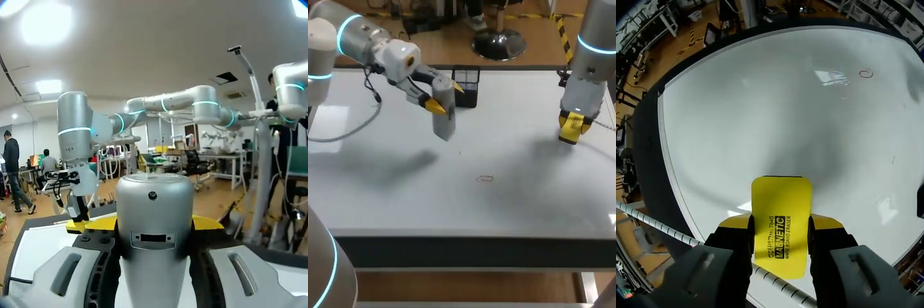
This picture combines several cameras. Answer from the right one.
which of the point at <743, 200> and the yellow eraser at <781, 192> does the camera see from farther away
the point at <743, 200>
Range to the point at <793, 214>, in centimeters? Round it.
9 centimeters
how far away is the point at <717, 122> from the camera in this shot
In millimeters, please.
177 millimeters
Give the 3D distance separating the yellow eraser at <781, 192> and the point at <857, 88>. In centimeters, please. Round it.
20 centimeters
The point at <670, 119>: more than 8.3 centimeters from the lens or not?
yes
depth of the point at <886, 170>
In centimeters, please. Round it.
15 centimeters
